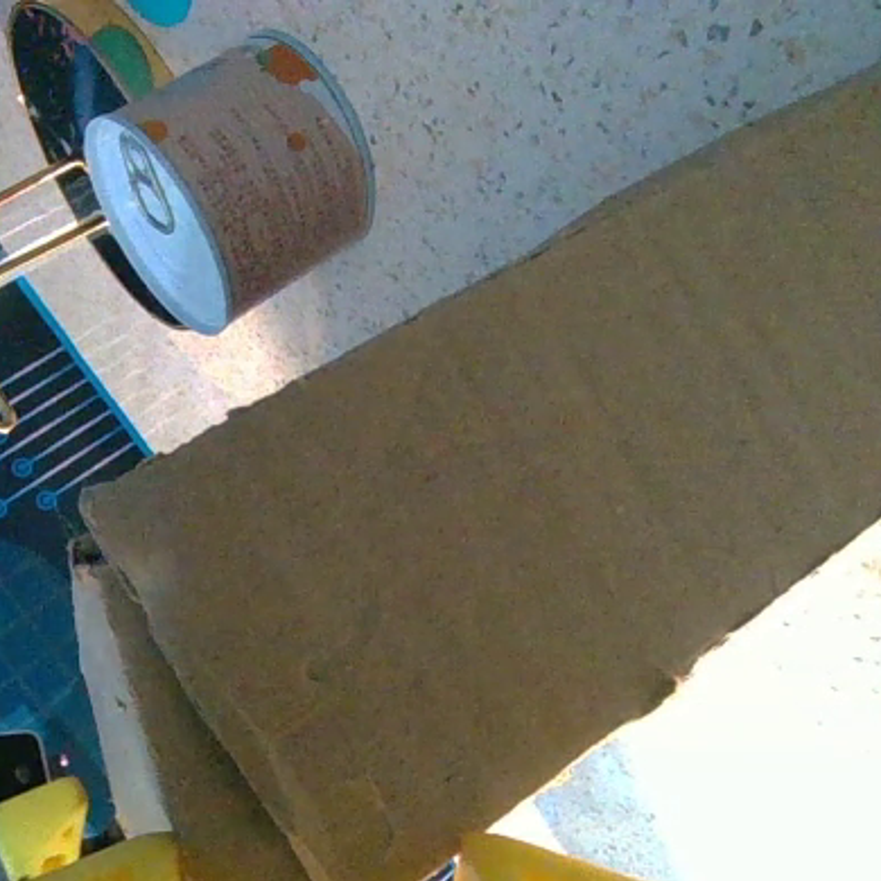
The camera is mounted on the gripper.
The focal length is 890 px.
Would you say the can located at 231,179 is left or right of the gripper? left
How much left-right adjustment before the fingers are lined up with the box located at 382,599 in centimetres? Number only. Positive means right. +0.6
what in-plane offset gets the end effector aligned with the white lid located at 156,224 in the wrist cam view
Use centimetres. Number only. Positive means right and down. [-5.3, -4.1]
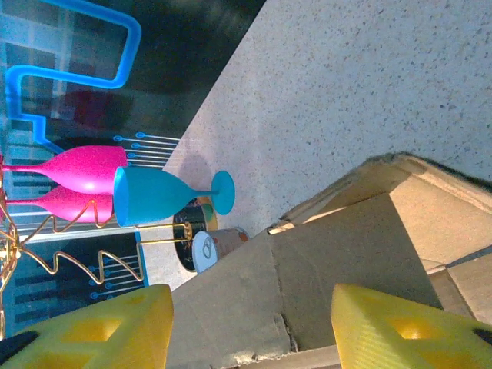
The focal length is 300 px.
Would you say the can located at 212,245 is left or right of the gripper? left
How much left-right adjustment before the fingers are lined up with the box located at 270,320 in centimetres? Number only. Use signs: + is right. +0.7
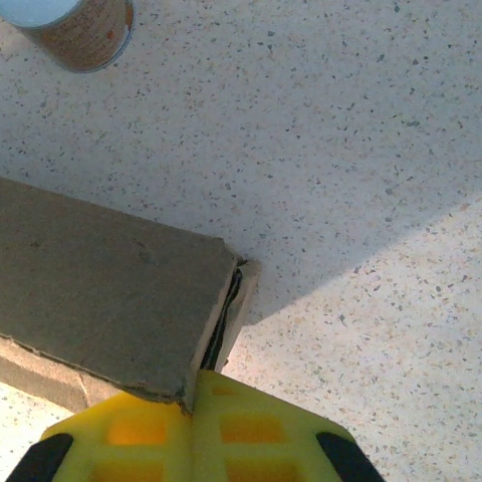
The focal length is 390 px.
Would you say the small can located at 83,34 is left or right of the gripper? left
